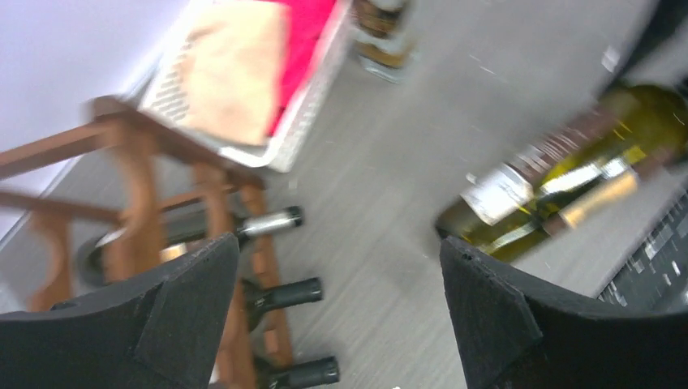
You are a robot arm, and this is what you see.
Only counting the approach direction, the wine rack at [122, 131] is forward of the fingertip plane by thirteen centimetres.
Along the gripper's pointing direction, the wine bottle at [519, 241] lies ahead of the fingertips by seven centimetres.
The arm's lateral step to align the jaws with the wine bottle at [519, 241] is fifteen centimetres right.
